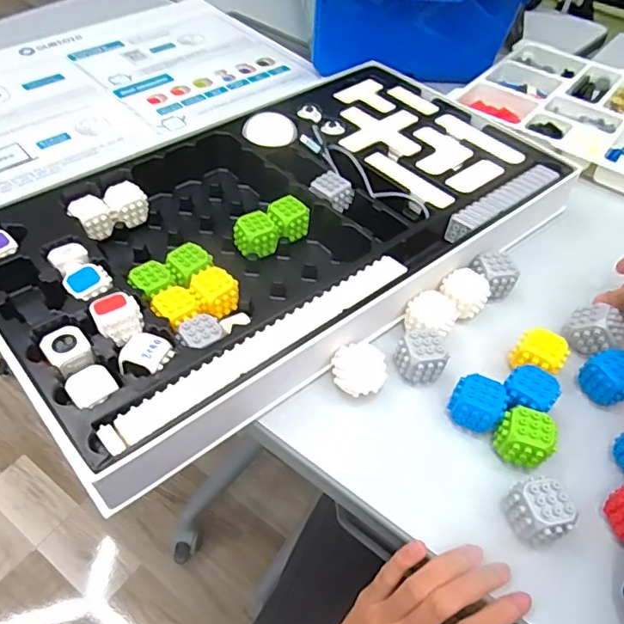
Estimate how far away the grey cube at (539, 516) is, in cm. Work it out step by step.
Endpoints: (521, 481), (557, 540)
Physical span ≈ 4.6 cm
Span in pixels = √((557 - 521)² + (540 - 481)²) = 69 px
Focal length ≈ 530 px
Depth = focal length · physical span / span in pixels = 530 · 4.6 / 69 = 35.3 cm
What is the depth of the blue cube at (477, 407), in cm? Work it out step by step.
Endpoints: (452, 392), (504, 414)
Physical span ≈ 4.3 cm
Span in pixels = √((504 - 452)² + (414 - 392)²) = 56 px
Depth = focal length · physical span / span in pixels = 530 · 4.3 / 56 = 40.7 cm
